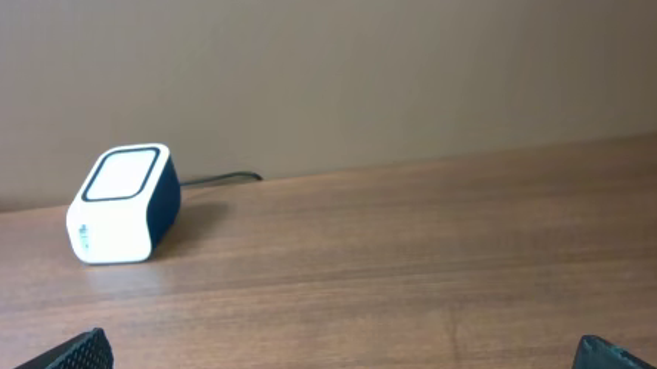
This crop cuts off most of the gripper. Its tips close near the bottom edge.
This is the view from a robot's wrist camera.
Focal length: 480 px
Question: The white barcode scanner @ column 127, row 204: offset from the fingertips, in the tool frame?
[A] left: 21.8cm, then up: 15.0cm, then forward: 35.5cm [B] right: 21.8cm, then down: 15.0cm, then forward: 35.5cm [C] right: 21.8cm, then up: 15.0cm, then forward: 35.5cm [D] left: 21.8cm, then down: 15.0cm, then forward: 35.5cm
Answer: [D]

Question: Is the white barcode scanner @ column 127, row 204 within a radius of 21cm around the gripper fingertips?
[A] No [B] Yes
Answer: [A]

